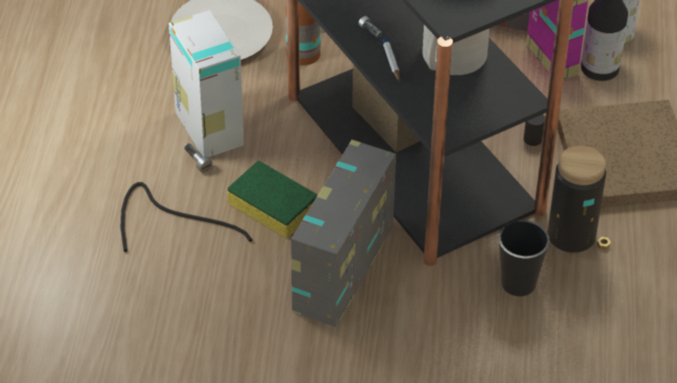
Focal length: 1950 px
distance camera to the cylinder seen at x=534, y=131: 2.83 meters.
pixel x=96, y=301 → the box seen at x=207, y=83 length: 0.34 meters.
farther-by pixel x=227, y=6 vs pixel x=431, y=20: 0.62 meters.
